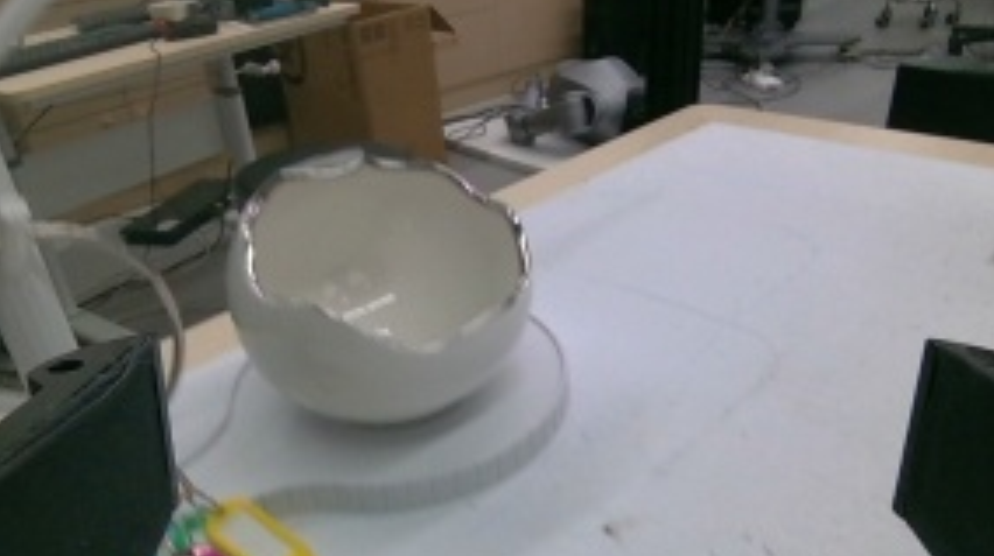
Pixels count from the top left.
**Question:** For a close-range photo scan at the same distance, which of the bowl at column 379, row 260 or the yellow tag at column 250, row 533 would take more shots to cover completely?
**Answer:** the bowl

**Question:** If a lid made to fit the bowl at column 379, row 260 were put over the yellow tag at column 250, row 533, would it be too small?
**Answer:** no

